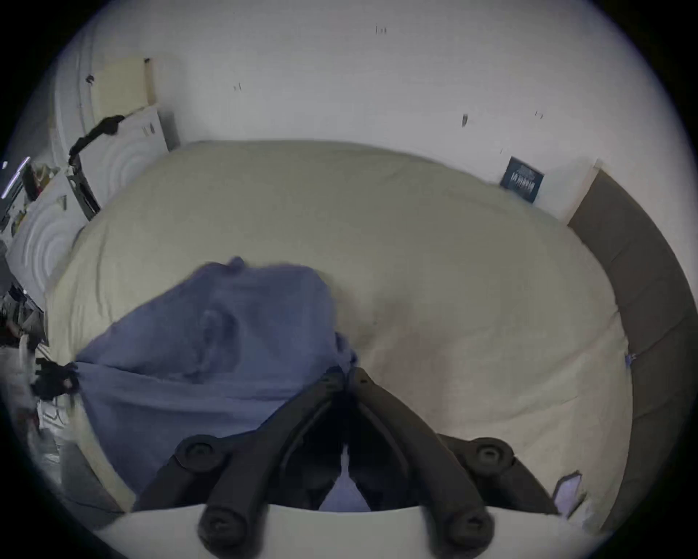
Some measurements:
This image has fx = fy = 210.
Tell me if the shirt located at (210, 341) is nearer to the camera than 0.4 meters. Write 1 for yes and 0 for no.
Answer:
1
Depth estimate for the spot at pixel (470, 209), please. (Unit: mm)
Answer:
About 424 millimeters.
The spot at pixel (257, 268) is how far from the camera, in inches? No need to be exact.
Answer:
Around 11 inches.
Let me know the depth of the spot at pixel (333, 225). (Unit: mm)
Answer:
342 millimeters from the camera.
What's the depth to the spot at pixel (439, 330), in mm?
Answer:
Its depth is about 238 millimeters.
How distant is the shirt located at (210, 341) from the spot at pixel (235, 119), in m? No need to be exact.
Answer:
Around 1.10 meters.
